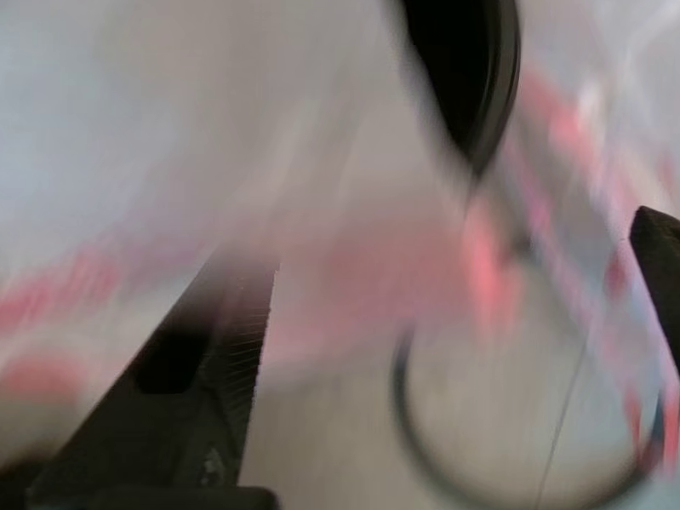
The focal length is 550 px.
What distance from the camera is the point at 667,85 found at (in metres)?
0.347

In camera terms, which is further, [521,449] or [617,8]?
[521,449]

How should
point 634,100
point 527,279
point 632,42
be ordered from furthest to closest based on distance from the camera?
point 527,279 → point 632,42 → point 634,100

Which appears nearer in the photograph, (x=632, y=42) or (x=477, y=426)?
(x=632, y=42)

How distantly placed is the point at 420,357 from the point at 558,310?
0.436 ft

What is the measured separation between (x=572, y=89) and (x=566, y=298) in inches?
8.65

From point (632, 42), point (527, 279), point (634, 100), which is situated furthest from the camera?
point (527, 279)

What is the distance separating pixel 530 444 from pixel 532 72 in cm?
33.3

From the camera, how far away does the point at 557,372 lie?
477 millimetres

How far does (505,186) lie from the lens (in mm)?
475

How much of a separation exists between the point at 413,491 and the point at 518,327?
0.594 ft

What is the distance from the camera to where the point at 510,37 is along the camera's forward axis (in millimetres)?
226

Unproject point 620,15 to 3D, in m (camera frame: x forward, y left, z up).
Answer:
(0.381, -0.208, 0.179)

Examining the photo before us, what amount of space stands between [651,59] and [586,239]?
0.138 metres

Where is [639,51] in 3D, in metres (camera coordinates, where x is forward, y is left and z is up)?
(0.371, -0.218, 0.149)

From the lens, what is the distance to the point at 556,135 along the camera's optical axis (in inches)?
12.02

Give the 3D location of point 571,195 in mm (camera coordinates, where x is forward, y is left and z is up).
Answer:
(404, -179, 46)

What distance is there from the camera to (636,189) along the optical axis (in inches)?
11.11

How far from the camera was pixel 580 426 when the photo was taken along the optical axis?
0.475 metres

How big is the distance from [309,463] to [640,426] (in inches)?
12.04

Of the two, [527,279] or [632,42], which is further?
[527,279]

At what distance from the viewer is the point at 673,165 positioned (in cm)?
31.3

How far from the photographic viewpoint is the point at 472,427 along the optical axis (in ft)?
1.627
